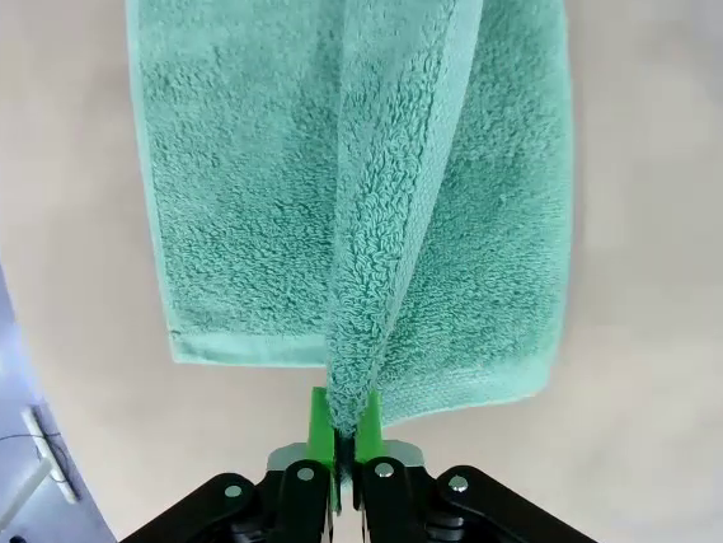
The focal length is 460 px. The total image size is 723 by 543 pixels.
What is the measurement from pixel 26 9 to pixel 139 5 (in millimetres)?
78

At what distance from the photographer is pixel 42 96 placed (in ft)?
0.60

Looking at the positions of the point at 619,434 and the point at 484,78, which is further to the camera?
the point at 619,434

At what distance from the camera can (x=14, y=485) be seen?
64.32 inches

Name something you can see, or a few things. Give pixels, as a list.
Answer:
- towel [360,195]

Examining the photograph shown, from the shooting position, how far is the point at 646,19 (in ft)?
0.51

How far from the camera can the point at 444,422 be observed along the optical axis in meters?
0.23

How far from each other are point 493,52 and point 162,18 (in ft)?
0.46

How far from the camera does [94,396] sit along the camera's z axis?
0.784 feet

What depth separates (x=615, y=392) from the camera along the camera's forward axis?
21.5 centimetres

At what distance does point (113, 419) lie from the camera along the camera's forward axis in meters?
0.24

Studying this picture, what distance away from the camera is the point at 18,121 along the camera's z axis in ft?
0.61

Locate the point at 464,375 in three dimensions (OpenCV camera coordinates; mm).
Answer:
(48, 48, 207)

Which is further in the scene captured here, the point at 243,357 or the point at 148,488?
the point at 148,488

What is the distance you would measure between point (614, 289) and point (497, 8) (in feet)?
0.45

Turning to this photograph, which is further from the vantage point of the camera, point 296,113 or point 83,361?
point 83,361

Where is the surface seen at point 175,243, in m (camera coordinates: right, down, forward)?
(-0.086, -0.014, 0.203)

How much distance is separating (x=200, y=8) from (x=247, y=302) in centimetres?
13.6
